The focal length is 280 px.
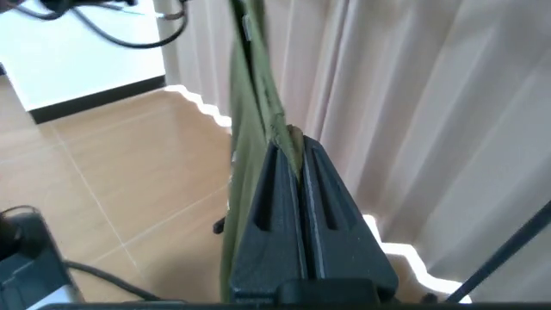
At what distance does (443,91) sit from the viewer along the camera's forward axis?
747mm

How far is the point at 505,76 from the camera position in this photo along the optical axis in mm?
639

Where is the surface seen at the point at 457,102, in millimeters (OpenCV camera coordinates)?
(483, -135, 728)

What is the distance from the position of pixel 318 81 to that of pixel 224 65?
495 mm

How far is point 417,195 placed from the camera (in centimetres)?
94.8

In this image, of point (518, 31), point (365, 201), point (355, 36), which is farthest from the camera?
point (365, 201)

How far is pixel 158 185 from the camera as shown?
1.23 m

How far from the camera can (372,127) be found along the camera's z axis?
0.91 metres

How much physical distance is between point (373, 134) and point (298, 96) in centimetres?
30.7

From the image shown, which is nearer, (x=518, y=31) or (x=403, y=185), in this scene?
(x=518, y=31)

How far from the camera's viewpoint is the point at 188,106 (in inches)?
65.82

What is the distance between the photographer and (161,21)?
1.31m

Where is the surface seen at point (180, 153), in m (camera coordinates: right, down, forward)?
(-0.456, -0.003, 1.383)

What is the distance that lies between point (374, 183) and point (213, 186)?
0.67 m

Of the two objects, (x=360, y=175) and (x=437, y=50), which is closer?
(x=437, y=50)

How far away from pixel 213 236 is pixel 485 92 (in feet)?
3.13

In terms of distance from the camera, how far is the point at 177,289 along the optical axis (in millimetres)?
907

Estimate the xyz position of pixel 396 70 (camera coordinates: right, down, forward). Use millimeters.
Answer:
(340, -232, 769)

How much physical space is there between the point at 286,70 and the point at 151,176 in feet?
2.53

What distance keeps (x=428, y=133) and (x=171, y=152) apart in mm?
1114

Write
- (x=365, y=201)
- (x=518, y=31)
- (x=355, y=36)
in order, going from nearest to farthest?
(x=518, y=31) → (x=355, y=36) → (x=365, y=201)

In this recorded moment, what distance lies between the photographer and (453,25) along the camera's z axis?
66.9 cm
